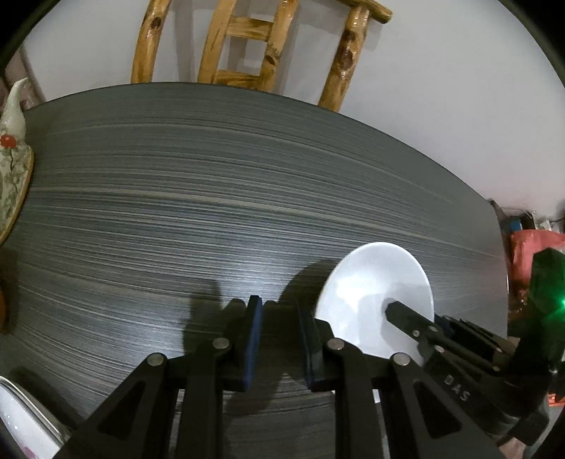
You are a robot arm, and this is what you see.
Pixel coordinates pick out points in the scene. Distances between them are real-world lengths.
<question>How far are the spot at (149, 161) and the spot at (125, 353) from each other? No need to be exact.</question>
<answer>I get 16 centimetres.</answer>
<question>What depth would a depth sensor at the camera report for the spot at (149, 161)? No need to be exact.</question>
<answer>Approximately 15 centimetres.</answer>
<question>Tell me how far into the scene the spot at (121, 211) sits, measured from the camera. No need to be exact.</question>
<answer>It's roughly 14 centimetres from the lens.</answer>
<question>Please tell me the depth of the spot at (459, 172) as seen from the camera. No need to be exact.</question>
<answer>52 centimetres, roughly.</answer>
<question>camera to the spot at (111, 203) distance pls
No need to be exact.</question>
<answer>The depth is 13 centimetres.</answer>
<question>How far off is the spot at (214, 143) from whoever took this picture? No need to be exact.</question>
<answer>I'd say 17 centimetres.</answer>
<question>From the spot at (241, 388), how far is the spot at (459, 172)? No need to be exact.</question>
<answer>83 centimetres</answer>
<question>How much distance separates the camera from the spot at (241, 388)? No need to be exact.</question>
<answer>Looks like 7 centimetres.</answer>
